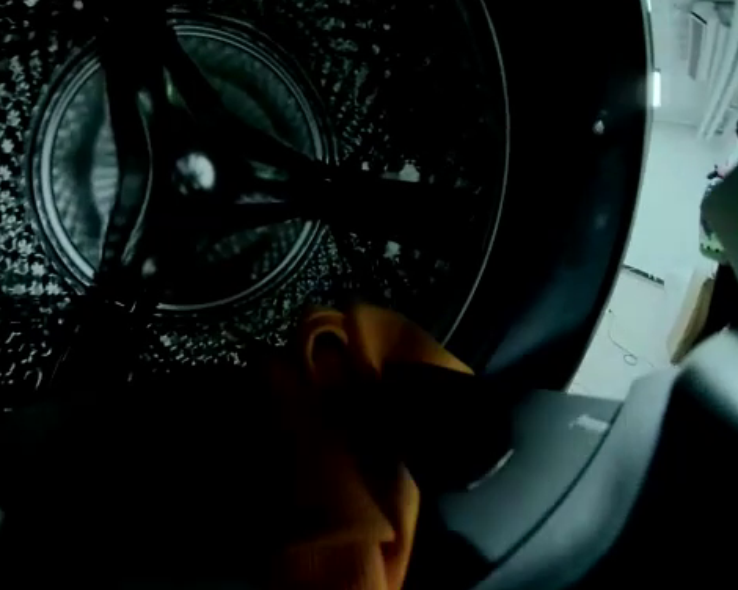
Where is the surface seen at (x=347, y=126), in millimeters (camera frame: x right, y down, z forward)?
(-24, -276, 328)

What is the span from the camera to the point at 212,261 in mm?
358

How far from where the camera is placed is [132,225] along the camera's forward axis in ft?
0.755

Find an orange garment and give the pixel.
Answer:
(355, 496)

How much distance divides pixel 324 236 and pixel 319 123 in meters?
0.217

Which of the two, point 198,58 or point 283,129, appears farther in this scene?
point 283,129

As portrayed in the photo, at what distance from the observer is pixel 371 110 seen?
0.901 ft

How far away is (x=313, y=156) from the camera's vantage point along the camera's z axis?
1.272 ft

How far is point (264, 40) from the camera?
0.216 meters

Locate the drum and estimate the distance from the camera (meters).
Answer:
(197,167), 0.282 meters

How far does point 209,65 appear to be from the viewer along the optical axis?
0.650 feet

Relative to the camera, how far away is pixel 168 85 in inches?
6.82

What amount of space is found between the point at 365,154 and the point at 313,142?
0.410 feet

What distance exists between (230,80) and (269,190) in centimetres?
20.5

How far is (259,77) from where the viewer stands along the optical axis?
0.259 m

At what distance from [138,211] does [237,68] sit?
0.930ft

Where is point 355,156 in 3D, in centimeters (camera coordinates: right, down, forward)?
(-1.5, -23.1, 35.4)
